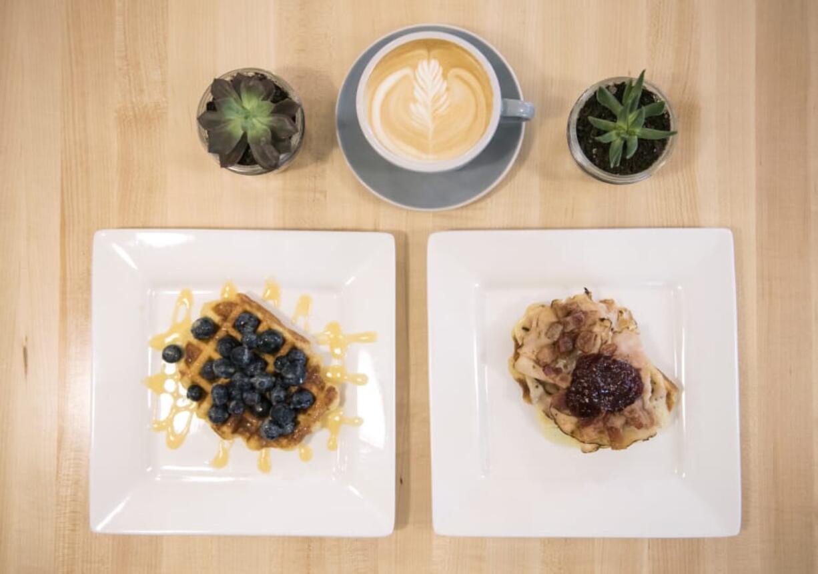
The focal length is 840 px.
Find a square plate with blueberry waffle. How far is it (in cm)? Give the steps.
Position in the image: (243, 383)
Endpoints: (184, 231), (302, 533)
Span in the image = sqrt((302 - 184)**2 + (533 - 231)**2) = 324 px
Actual span ~ 27.1 cm
Depth = focal length * actual span / span in the image = 840 * 27.1 / 324 = 70.3 cm
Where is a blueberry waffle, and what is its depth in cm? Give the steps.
Position in the image: (252, 375)
Endpoints: (193, 322), (317, 429)
Span in the image = sqrt((317 - 193)**2 + (429 - 322)**2) = 164 px
Actual span ~ 13.5 cm
Depth = focal length * actual span / span in the image = 840 * 13.5 / 164 = 69.1 cm
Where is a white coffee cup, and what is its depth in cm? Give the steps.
Position in the image: (494, 117)
Endpoints: (355, 102), (533, 111)
Span in the image = sqrt((533 - 355)**2 + (111 - 102)**2) = 178 px
Actual span ~ 13.7 cm
Depth = focal length * actual span / span in the image = 840 * 13.7 / 178 = 64.7 cm
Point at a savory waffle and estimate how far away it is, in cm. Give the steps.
Position in the image: (590, 372)
Endpoints: (525, 311), (654, 433)
Span in the image = sqrt((654 - 525)**2 + (433 - 311)**2) = 178 px
Actual span ~ 14.1 cm
Depth = focal length * actual span / span in the image = 840 * 14.1 / 178 = 66.5 cm
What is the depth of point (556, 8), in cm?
71.5
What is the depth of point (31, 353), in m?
0.730
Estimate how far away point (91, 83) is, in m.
0.725
